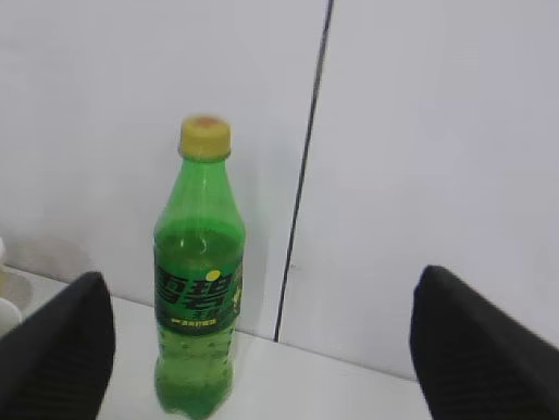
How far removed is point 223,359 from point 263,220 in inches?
4.46

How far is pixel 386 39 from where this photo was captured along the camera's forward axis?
349mm

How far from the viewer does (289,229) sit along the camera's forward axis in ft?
1.429

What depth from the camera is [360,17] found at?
0.345m

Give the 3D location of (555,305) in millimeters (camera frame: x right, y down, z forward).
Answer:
(209, 72, 413)

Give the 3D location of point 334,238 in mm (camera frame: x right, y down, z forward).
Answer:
(44, 23, 433)

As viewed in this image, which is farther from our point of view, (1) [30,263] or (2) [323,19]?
(1) [30,263]

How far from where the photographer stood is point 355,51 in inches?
14.04

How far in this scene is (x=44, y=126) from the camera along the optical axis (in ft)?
1.493

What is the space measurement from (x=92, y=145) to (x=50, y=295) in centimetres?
17.6

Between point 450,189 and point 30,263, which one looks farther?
point 30,263

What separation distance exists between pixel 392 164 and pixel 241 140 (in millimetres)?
114

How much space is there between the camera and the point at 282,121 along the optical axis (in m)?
0.391

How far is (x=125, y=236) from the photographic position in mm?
492

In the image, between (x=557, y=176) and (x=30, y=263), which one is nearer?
(x=557, y=176)

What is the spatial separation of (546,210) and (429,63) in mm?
134

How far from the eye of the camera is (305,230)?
43.4 cm

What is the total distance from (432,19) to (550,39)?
71 millimetres

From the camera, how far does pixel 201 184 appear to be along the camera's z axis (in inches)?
12.61

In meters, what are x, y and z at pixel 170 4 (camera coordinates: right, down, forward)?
(-0.076, -0.143, 0.369)

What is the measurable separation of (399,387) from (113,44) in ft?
1.153
